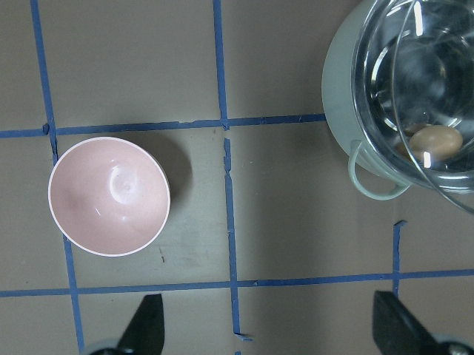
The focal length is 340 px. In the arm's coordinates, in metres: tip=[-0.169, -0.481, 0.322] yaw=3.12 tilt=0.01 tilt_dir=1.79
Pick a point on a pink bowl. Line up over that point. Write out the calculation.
Pink bowl: at (109, 188)
Spot straight below the gripper: (249, 191)
Offset right in the picture ≈ -0.193 m
Offset up in the picture ≈ 0.010 m
Picture right, in the arm's axes = (cos(yaw), sin(yaw)) = (cos(3.12), sin(3.12)) = (-1.000, 0.022)
Picture up, in the arm's axes = (-sin(yaw), cos(yaw)) = (-0.022, -1.000)
Move = offset right × picture right + offset up × picture up = -0.193 × (-1.000, 0.022) + 0.010 × (-0.022, -1.000) = (0.193, -0.014) m
New position = tip + move = (-0.169, -0.481) + (0.193, -0.014) = (0.024, -0.495) m
Length of the move = √(0.193² + (-0.014)²) = 0.194 m
Lined up before moving (within 0.02 m)? 0.194 ≥ 0.02, so no
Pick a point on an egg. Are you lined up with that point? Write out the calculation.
Egg: at (441, 140)
Spot straight below the gripper: (249, 191)
Offset right in the picture ≈ 0.200 m
Offset up in the picture ≈ 0.069 m
Picture right, in the arm's axes = (cos(yaw), sin(yaw)) = (cos(3.12), sin(3.12)) = (-1.000, 0.022)
Picture up, in the arm's axes = (-sin(yaw), cos(yaw)) = (-0.022, -1.000)
Move = offset right × picture right + offset up × picture up = 0.200 × (-1.000, 0.022) + 0.069 × (-0.022, -1.000) = (-0.202, -0.065) m
New position = tip + move = (-0.169, -0.481) + (-0.202, -0.065) = (-0.371, -0.546) m
Length of the move = √((-0.202)² + (-0.065)²) = 0.212 m
Lined up (within 0.02 m)? 0.212 ≥ 0.02, so no
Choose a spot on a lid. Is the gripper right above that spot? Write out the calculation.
Lid: at (432, 68)
Spot straight below the gripper: (249, 191)
Offset right in the picture ≈ 0.223 m
Offset up in the picture ≈ 0.156 m
Picture right, in the arm's axes = (cos(yaw), sin(yaw)) = (cos(3.12), sin(3.12)) = (-1.000, 0.022)
Picture up, in the arm's axes = (-sin(yaw), cos(yaw)) = (-0.022, -1.000)
Move = offset right × picture right + offset up × picture up = 0.223 × (-1.000, 0.022) + 0.156 × (-0.022, -1.000) = (-0.226, -0.151) m
New position = tip + move = (-0.169, -0.481) + (-0.226, -0.151) = (-0.395, -0.632) m
Length of the move = √((-0.226)² + (-0.151)²) = 0.272 m
Lined up (within 0.02 m)? 0.272 ≥ 0.02, so no
